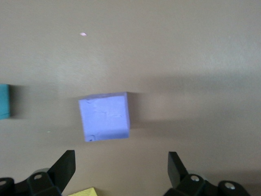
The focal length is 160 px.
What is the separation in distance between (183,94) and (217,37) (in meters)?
0.106

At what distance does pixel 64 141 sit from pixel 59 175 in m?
0.181

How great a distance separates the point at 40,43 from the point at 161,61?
0.666 ft

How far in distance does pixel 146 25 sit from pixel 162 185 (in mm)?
284

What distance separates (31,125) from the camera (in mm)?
282

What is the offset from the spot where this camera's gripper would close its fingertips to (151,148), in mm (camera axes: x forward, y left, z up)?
(118, -46, -25)

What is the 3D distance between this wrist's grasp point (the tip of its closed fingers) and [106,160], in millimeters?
137

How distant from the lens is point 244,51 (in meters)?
0.254

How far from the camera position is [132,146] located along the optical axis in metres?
0.283

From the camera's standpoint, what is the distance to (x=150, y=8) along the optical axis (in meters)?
0.248

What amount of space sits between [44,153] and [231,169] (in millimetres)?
343

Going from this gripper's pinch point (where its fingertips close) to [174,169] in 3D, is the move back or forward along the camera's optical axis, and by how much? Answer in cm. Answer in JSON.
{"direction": "back", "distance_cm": 3.7}

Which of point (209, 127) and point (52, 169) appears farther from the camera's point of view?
point (209, 127)

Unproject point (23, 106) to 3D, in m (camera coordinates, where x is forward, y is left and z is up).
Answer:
(0.277, 0.191, -0.012)

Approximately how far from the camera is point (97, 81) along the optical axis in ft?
0.878

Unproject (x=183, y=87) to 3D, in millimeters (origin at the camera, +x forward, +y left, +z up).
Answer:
(265, -87, 20)

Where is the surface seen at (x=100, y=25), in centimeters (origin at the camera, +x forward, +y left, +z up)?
(25.4, 5.1, 12.0)

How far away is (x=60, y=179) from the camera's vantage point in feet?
0.393

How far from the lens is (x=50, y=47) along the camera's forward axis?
26.1 centimetres

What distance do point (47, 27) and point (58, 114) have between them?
0.483 ft

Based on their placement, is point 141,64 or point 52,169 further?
point 141,64

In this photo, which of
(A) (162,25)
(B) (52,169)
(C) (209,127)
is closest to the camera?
(B) (52,169)

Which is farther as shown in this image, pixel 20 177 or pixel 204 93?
pixel 20 177

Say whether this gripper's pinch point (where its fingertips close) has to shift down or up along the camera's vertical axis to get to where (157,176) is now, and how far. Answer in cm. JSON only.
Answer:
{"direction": "down", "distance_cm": 7.8}

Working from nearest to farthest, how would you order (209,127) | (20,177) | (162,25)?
1. (162,25)
2. (209,127)
3. (20,177)

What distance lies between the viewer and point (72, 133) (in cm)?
28.2

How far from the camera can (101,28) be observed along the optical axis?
0.835 feet
